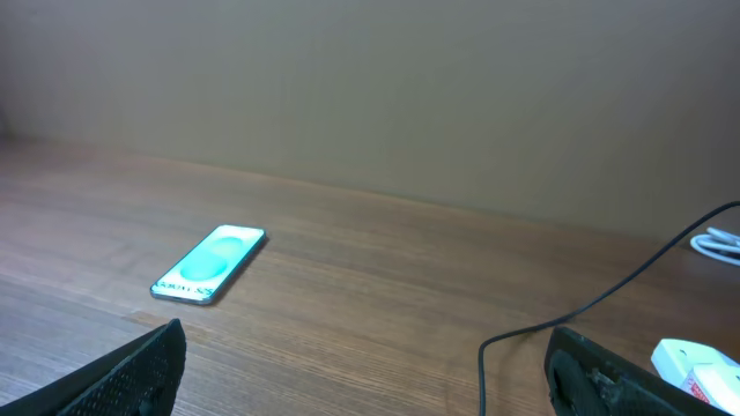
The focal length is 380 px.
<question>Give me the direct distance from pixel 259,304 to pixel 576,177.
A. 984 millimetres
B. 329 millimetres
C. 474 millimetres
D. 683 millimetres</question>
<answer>C</answer>
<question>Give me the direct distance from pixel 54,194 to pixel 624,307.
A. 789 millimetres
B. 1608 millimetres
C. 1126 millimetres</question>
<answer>A</answer>
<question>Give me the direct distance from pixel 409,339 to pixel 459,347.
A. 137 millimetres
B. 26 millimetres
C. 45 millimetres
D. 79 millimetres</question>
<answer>C</answer>
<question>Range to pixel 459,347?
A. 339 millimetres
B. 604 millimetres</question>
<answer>A</answer>
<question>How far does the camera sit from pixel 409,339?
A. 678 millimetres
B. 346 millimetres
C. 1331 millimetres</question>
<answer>B</answer>
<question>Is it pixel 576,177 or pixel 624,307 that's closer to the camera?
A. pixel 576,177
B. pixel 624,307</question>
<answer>B</answer>
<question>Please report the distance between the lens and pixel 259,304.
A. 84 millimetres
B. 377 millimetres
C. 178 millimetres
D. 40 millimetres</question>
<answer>B</answer>
